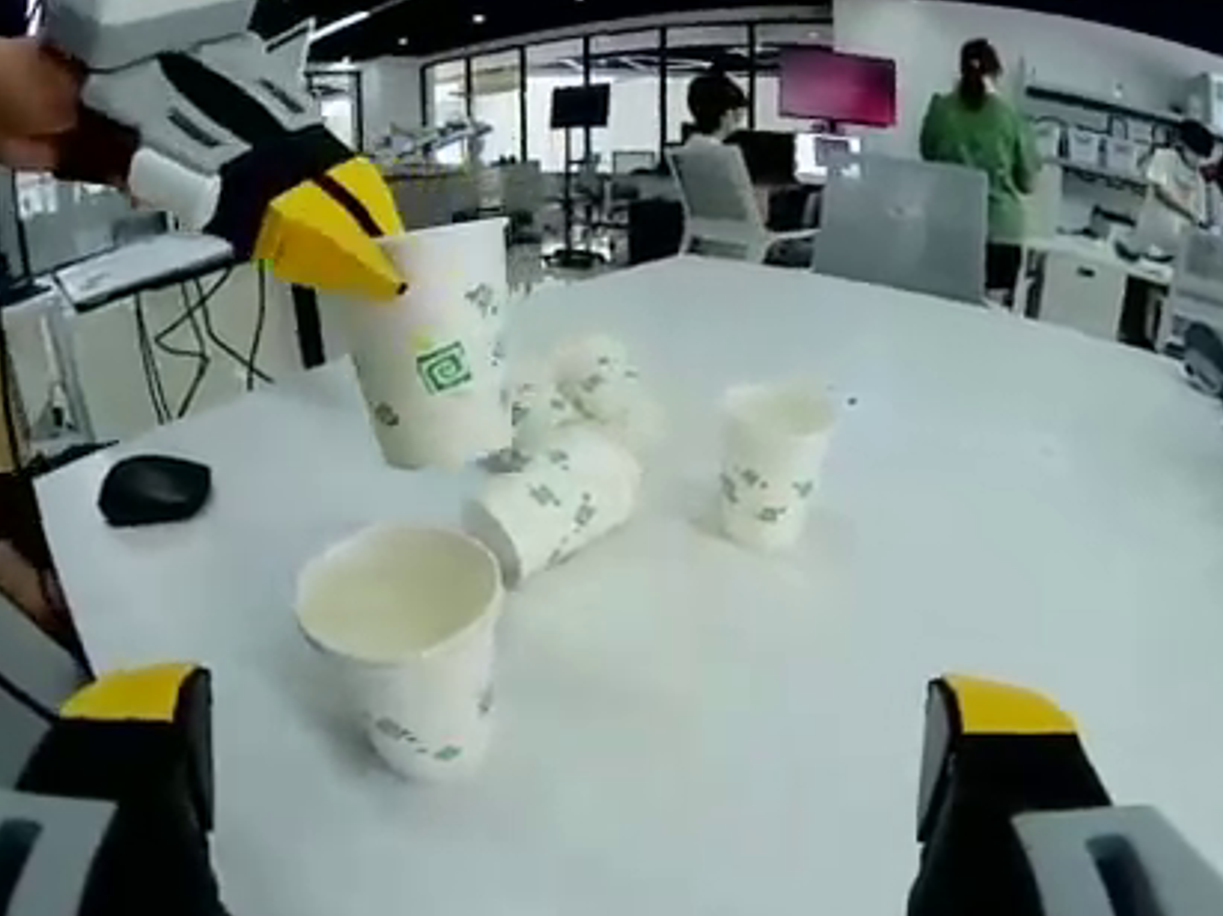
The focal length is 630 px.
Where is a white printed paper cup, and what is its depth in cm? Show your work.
Position in the image: (429, 349)
Endpoints: (350, 346), (502, 344)
Size in pixels = √((502 − 350)² + (346 − 344)²) = 152 px
True size ≈ 5.4 cm
Distance from the camera = focal length × true size / size in pixels = 630 × 5.4 / 152 = 22.4 cm
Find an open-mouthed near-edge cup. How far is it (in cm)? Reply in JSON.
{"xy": [403, 637], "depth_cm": 18.6}
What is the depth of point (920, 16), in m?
3.704
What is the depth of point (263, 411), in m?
0.564
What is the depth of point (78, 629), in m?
0.267
